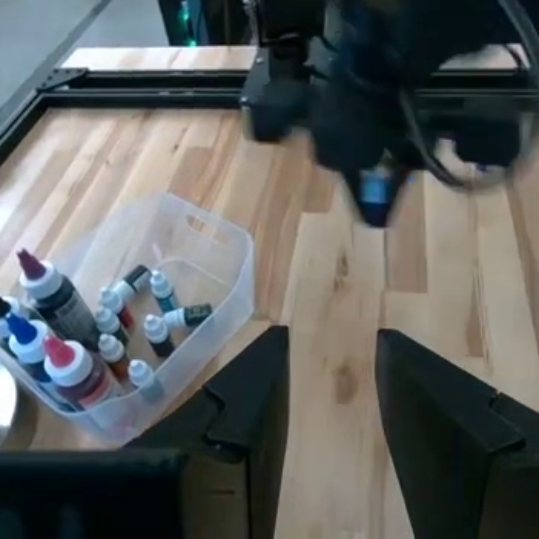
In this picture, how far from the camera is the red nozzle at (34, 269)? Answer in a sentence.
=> The picture puts the red nozzle at (34, 269) at a depth of 0.370 m.
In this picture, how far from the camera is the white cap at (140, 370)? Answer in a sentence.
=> The picture puts the white cap at (140, 370) at a depth of 0.389 m.
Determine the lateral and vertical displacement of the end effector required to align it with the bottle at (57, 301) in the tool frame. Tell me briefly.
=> It's 0.195 m left and 0.100 m down.
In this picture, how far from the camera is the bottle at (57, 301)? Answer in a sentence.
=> The picture puts the bottle at (57, 301) at a depth of 0.384 m.
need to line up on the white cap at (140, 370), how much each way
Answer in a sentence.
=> Aiming the tool tip at the white cap at (140, 370) without moving forward requires 0.132 m left and 0.153 m down.
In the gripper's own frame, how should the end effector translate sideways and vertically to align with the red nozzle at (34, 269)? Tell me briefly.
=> Move the gripper 0.206 m left and 0.072 m down.
